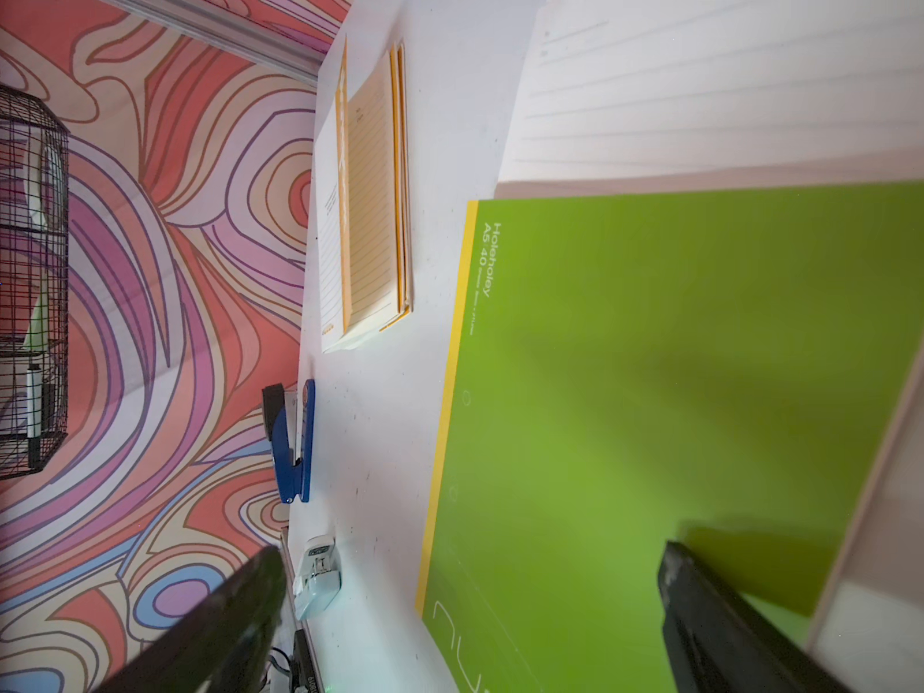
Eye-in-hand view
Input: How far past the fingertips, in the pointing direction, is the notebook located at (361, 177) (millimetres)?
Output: 295mm.
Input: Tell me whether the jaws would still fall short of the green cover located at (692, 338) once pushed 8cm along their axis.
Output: No.
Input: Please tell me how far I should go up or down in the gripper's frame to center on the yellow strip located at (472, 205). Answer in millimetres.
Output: 59mm up.
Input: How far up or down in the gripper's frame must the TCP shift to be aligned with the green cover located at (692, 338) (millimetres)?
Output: 43mm up.
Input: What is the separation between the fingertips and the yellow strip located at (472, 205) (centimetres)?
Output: 16cm.
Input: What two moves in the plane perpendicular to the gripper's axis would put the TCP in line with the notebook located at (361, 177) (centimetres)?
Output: 10cm left, 6cm up.
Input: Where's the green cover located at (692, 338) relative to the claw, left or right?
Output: Right.
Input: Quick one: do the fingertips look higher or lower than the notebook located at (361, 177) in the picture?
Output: Lower.
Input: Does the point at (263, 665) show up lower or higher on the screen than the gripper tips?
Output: Lower.
